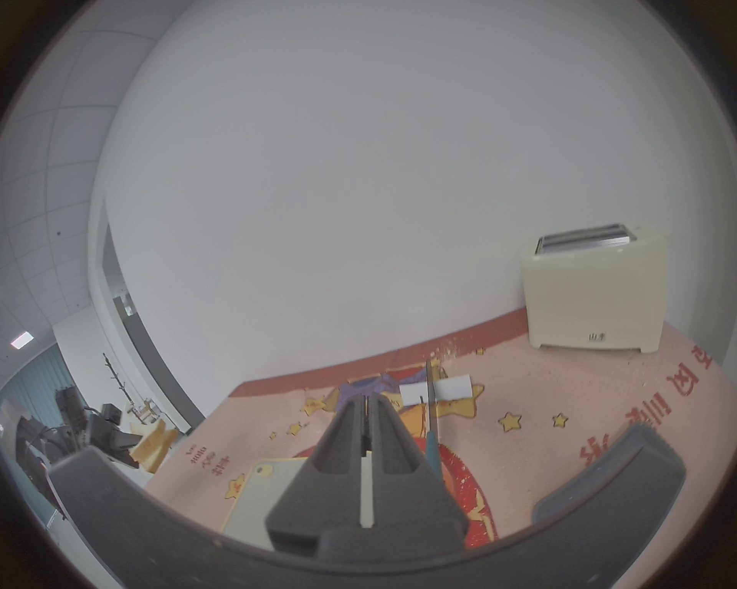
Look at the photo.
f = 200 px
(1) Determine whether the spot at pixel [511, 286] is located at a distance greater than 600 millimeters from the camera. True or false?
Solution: False.
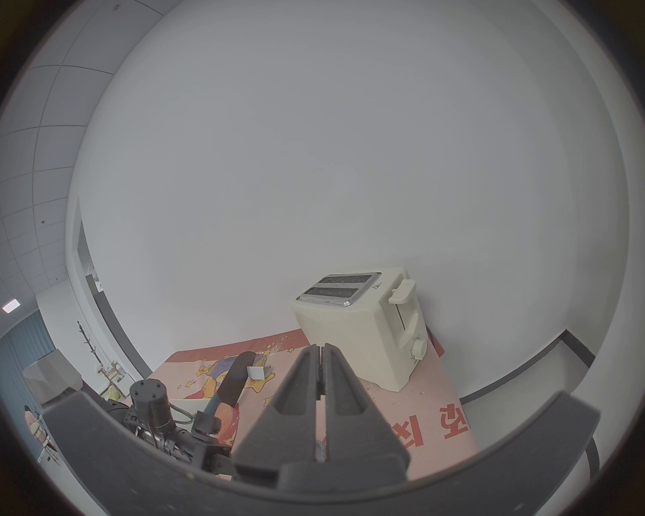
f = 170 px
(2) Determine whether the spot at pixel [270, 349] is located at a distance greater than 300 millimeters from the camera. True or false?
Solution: True.
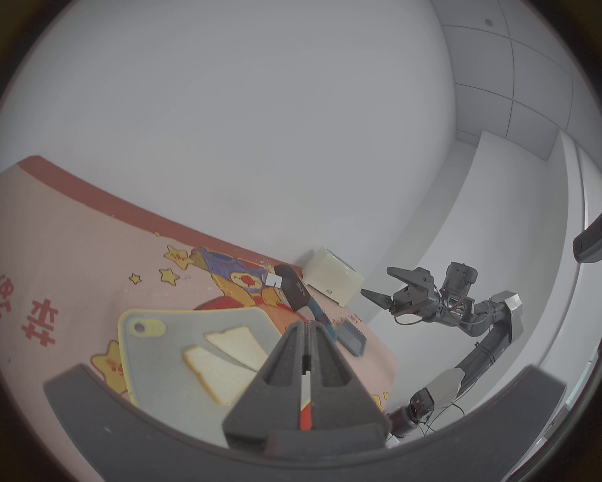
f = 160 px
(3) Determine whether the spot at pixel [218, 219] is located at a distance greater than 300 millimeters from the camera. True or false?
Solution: True.
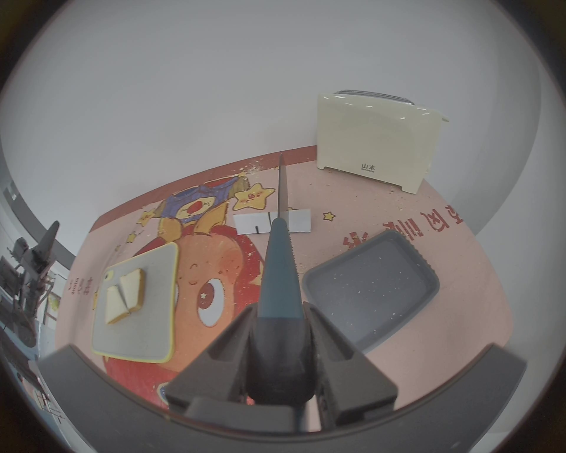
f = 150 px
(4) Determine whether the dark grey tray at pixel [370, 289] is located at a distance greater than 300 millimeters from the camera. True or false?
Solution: False.
